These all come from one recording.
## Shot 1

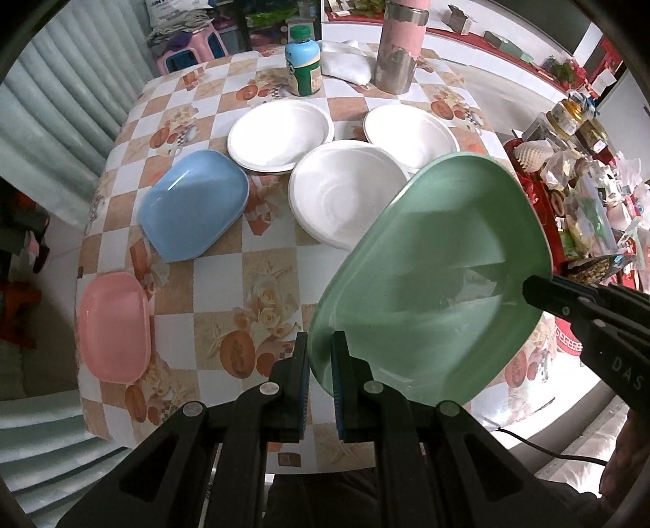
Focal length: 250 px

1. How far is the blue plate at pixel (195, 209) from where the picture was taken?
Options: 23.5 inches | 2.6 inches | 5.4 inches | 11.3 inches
11.3 inches
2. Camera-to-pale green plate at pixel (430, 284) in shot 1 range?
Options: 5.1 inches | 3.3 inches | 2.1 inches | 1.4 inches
5.1 inches
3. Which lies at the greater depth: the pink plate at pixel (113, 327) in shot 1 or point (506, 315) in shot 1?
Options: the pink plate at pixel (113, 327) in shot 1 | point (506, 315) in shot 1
the pink plate at pixel (113, 327) in shot 1
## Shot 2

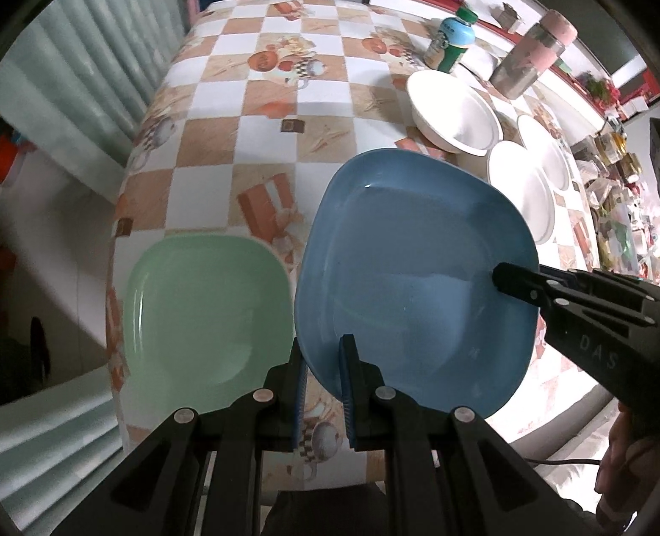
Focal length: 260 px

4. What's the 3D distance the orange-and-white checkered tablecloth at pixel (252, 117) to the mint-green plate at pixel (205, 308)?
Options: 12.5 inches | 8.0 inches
8.0 inches
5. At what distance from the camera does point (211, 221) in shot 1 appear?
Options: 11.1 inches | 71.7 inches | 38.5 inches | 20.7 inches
11.1 inches
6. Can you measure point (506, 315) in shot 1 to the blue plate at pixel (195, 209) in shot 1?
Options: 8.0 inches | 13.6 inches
13.6 inches
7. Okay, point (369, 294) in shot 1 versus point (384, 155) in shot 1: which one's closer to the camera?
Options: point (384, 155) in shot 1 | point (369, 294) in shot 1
point (369, 294) in shot 1
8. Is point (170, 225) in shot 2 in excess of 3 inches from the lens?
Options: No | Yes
Yes
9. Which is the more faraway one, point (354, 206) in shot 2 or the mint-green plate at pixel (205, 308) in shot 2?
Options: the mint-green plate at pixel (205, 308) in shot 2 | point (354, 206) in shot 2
the mint-green plate at pixel (205, 308) in shot 2
